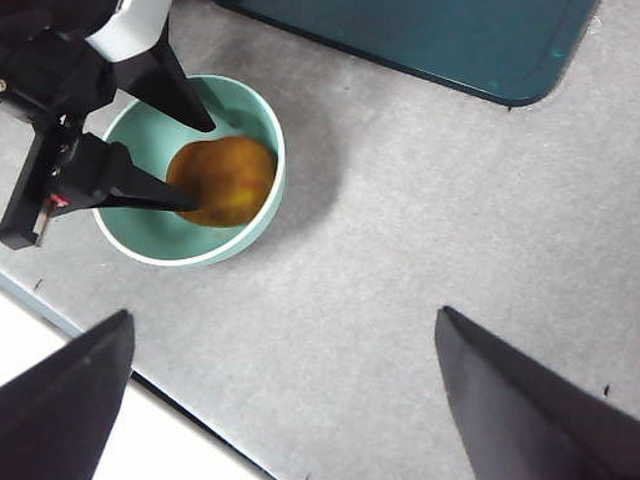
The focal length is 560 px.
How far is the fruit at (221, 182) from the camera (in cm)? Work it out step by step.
True size ≈ 5.5 cm
Edges: (221, 137), (221, 227)
Apparent size = 227 − 137 = 90 px
Depth = focal length × true size ÷ apparent size = 560 × 5.5 ÷ 90 = 34.2 cm
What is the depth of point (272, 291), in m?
0.34
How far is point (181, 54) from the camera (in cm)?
42.7
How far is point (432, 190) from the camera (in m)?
0.34
